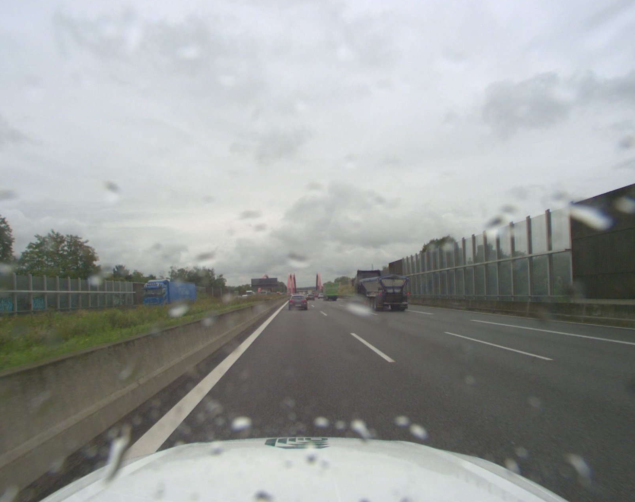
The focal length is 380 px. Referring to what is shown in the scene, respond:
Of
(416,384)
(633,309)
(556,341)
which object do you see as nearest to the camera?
(416,384)

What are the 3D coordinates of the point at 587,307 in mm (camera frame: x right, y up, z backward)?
(13010, -2846, -19579)

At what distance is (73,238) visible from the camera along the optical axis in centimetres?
5615

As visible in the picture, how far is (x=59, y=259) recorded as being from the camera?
5305cm

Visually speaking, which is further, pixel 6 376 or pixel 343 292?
pixel 343 292

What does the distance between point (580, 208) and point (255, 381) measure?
22479mm

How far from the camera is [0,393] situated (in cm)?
277

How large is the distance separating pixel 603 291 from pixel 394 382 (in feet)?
63.8

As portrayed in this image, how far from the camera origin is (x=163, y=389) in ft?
19.1

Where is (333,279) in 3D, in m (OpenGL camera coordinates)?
(2.76, -6.01, -78.87)

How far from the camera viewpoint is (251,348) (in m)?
10.5

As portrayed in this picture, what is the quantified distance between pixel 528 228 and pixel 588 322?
9.51 metres

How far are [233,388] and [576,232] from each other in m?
23.0

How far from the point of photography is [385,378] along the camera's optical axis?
6685 mm

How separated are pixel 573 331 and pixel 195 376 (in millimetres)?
14031

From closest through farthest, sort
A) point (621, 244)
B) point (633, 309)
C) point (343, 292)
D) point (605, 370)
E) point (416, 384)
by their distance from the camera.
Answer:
point (416, 384), point (605, 370), point (633, 309), point (621, 244), point (343, 292)

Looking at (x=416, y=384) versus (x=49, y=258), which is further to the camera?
(x=49, y=258)

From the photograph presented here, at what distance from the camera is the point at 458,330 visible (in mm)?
14966

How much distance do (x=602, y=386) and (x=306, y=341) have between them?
7.42 meters

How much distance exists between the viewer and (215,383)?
630cm

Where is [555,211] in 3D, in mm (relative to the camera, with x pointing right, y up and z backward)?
(14385, 2212, -25071)

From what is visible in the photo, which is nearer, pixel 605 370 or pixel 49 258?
pixel 605 370

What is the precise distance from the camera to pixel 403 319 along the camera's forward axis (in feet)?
70.2
